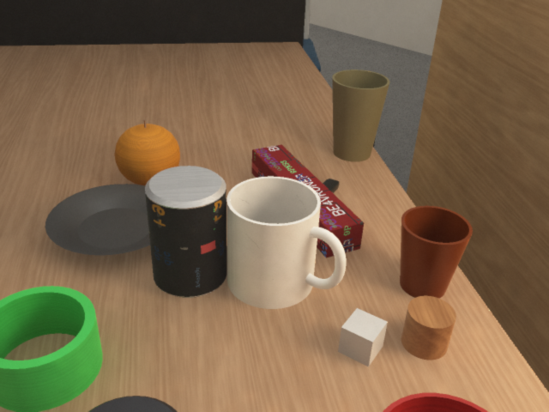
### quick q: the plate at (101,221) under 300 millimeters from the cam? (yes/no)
No

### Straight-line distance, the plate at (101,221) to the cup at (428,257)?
364 millimeters

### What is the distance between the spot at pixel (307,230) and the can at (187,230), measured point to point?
107 millimeters

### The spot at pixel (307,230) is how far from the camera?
511 millimeters

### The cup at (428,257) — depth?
528 millimeters

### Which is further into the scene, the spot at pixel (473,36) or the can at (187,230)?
The spot at pixel (473,36)

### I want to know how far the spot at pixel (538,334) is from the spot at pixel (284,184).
721 millimeters

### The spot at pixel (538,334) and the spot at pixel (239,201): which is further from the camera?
The spot at pixel (538,334)

